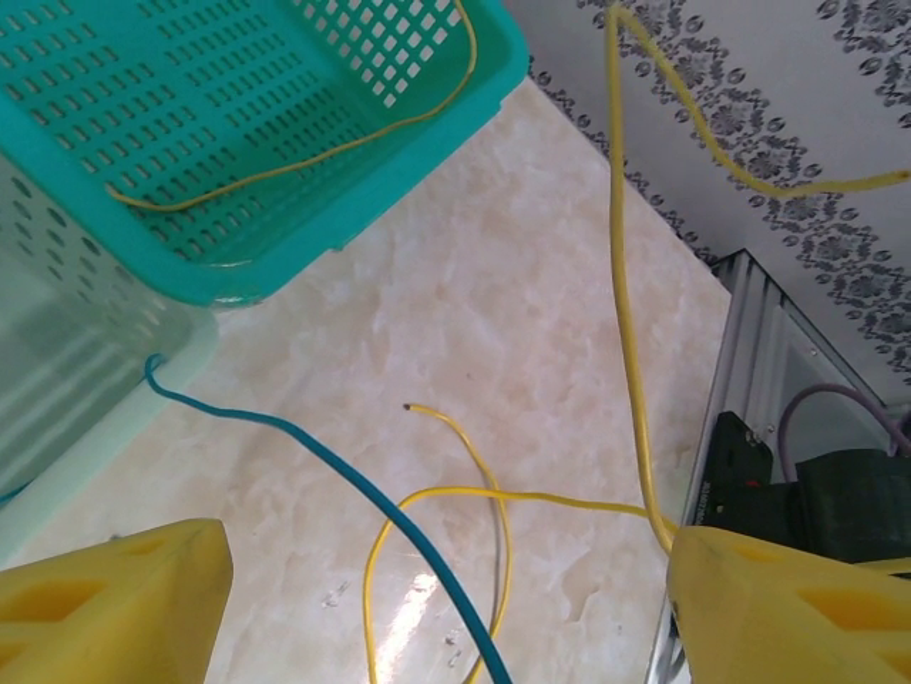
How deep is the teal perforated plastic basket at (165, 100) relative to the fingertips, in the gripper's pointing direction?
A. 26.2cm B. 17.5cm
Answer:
A
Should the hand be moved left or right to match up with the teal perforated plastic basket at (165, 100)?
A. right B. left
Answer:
B
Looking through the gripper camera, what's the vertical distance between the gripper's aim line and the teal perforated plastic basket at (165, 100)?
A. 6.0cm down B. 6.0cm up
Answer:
B
